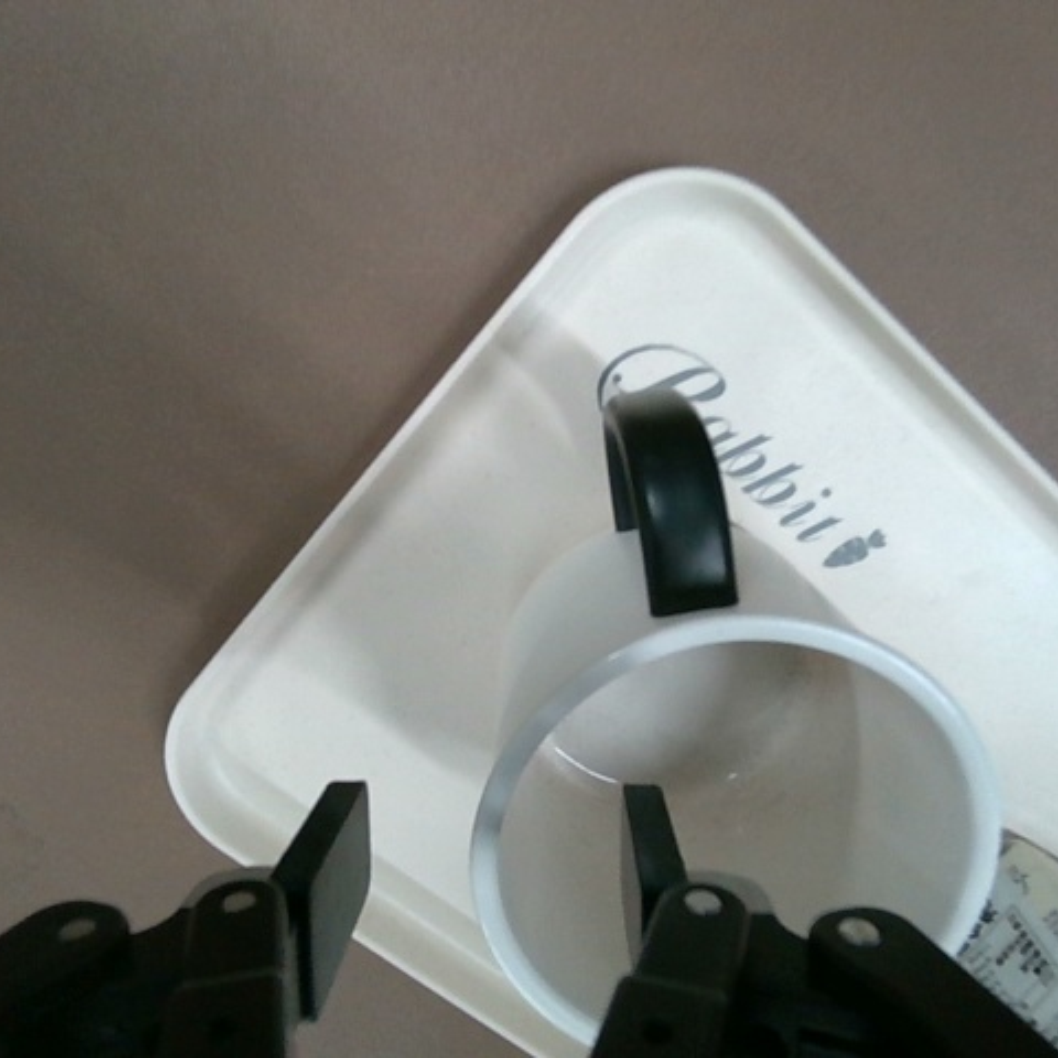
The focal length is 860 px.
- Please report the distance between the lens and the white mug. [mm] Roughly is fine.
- 222 mm.
